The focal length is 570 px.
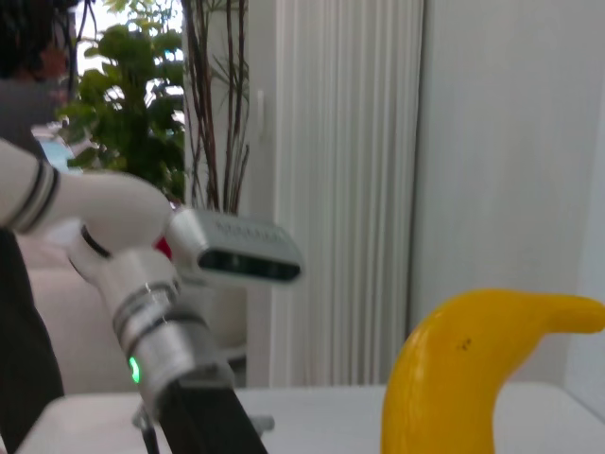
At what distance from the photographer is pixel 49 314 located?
2.811 m

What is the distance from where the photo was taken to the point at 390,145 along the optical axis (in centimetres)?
155.2

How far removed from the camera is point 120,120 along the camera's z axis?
2.855m

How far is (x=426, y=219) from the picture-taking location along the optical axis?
4.985 ft

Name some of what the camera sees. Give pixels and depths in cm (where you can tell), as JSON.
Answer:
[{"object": "pale curtain", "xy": [350, 142], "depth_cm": 152.2}, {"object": "potted plant", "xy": [143, 85], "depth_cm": 281.2}, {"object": "banana", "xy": [454, 388]}]

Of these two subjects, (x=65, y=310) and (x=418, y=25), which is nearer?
(x=418, y=25)

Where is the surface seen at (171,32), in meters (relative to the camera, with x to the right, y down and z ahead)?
(-0.650, -0.928, 2.737)

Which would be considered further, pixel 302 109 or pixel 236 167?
pixel 236 167

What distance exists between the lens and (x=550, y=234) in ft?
3.090

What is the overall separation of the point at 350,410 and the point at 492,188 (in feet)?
2.209

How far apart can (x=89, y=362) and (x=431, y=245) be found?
1.562 m

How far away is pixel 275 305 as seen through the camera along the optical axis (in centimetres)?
155.8

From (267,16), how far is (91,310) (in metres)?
1.927

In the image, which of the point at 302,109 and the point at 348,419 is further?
the point at 302,109

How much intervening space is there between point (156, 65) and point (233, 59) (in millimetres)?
812

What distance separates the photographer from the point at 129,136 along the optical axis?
2.878 meters

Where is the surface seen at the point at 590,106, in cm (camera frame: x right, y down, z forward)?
(41.6, -18.0, 85.4)

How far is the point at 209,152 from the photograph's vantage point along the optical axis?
2.102 m
